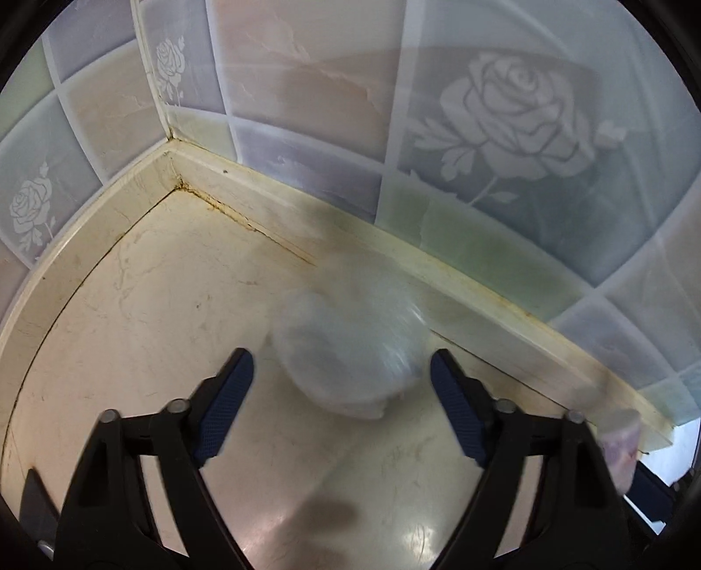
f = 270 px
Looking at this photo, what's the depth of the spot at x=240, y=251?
approx. 7.2 inches

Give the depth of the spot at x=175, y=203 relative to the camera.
approx. 8.1 inches

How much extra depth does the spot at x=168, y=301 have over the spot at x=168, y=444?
approx. 4.3 inches

